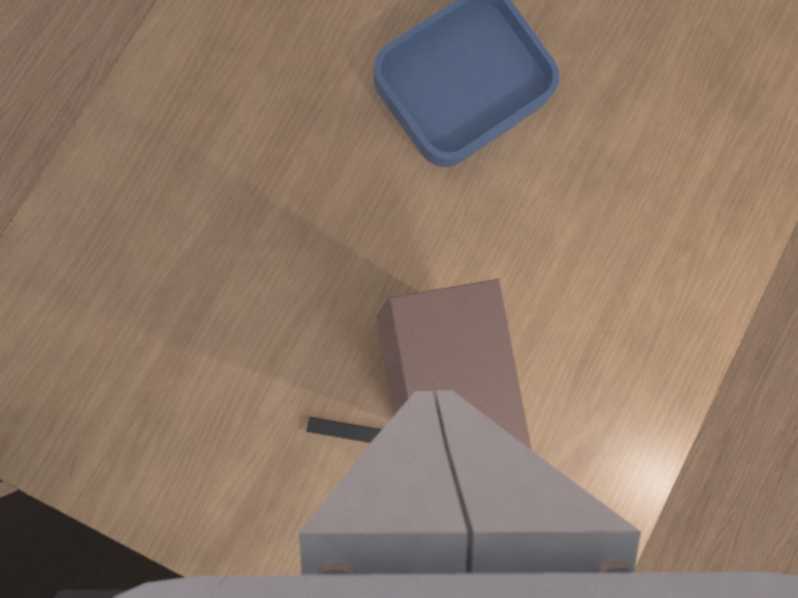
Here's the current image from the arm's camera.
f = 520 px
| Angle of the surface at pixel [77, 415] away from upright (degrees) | 90 degrees |
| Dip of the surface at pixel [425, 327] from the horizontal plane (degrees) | 0 degrees |
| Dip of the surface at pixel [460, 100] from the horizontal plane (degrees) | 0 degrees |
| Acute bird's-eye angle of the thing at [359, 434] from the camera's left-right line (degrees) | 11 degrees |
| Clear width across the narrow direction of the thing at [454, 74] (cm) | 13.1 cm |
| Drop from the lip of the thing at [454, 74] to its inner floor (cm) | 1.8 cm |
